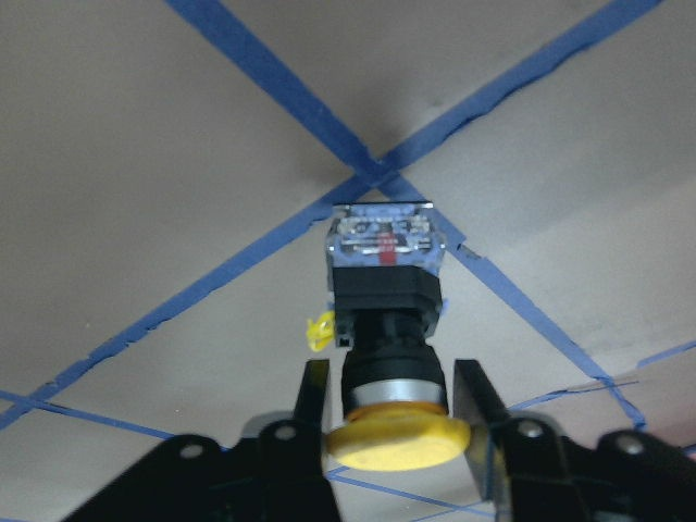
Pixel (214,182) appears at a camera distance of 17.0 cm.
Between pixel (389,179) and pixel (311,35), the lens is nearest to pixel (311,35).
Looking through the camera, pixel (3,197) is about 16.6 cm away.
